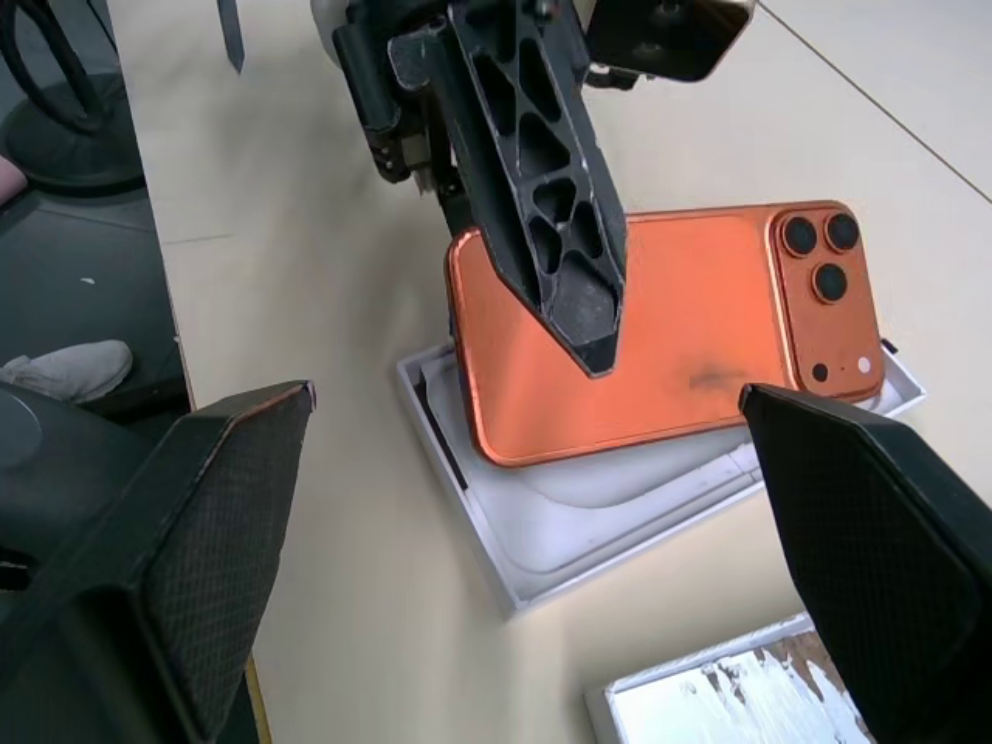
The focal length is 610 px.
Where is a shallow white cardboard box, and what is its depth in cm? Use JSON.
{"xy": [549, 526], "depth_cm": 20.6}
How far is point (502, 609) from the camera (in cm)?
19.5
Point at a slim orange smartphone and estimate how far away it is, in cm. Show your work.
Position in the image: (741, 293)
Edge pixels: (646, 214), (683, 434)
Span in the image = sqrt((683 - 646)^2 + (434 - 214)^2) = 223 px
Physical span: about 7.6 cm
Distance = focal length * physical span / span in the image = 610 * 7.6 / 223 = 20.8 cm
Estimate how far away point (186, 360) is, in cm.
24.0
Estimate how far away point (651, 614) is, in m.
0.20
